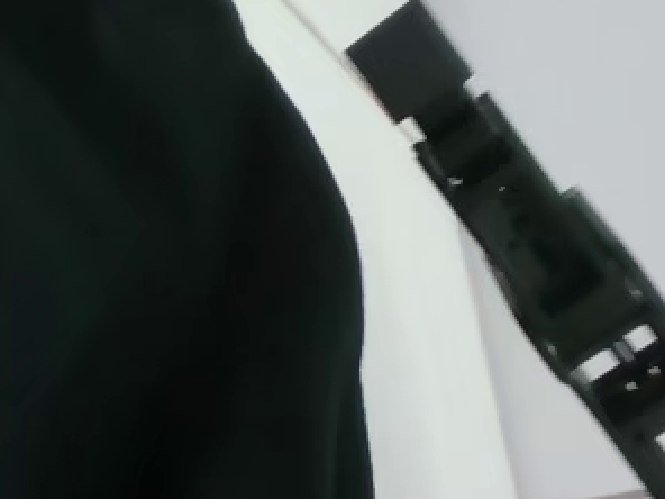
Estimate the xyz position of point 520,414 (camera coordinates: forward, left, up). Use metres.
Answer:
(0.717, -0.097, -0.086)

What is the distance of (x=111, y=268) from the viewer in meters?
0.286

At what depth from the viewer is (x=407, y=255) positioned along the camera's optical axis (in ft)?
2.015

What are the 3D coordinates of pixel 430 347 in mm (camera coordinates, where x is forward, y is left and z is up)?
(607, -43, -43)

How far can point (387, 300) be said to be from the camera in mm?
561

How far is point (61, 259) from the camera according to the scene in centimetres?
27.2

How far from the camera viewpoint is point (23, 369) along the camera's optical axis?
9.99 inches

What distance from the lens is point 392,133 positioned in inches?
25.25

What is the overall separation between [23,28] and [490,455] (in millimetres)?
438

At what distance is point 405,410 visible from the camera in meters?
0.544

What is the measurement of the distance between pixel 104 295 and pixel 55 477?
4.4 cm

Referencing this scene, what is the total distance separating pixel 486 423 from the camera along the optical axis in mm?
679

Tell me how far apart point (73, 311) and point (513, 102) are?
0.507 metres

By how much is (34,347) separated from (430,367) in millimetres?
356

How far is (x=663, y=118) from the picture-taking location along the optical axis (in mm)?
718

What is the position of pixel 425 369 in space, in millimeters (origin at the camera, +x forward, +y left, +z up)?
(593, -40, -52)
